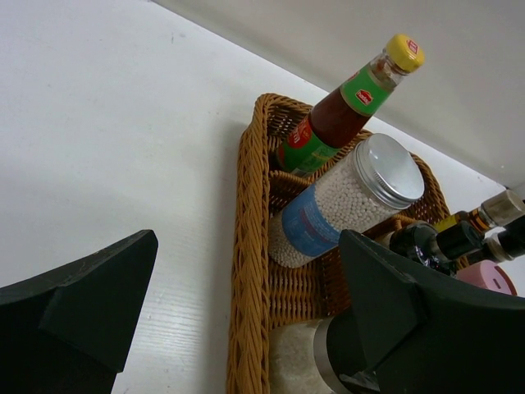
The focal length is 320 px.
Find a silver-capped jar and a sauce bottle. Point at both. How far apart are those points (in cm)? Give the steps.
Silver-capped jar: pixel (376, 182), depth ≈ 21.8 cm
Sauce bottle: pixel (332, 123), depth ≈ 30.9 cm
Gap across the image ≈ 6.3 cm
Depth gap = 30.9 − 21.8 = 9.1 cm
Distance = √(gap across the image² + depth gap²) = √(6.3² + 9.1²) = 11.1 cm
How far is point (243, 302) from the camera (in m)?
0.263
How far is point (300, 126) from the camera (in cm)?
34.0
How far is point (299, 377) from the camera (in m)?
0.214
